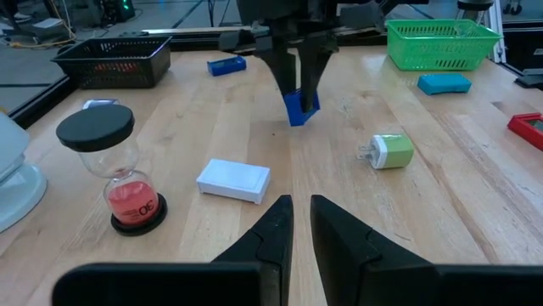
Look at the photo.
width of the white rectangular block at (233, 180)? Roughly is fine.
approximately 36 millimetres
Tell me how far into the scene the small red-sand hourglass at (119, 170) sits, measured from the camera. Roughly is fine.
approximately 199 millimetres
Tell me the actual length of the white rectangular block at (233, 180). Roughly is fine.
approximately 63 millimetres
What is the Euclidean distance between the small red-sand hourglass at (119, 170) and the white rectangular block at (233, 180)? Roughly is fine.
approximately 92 millimetres
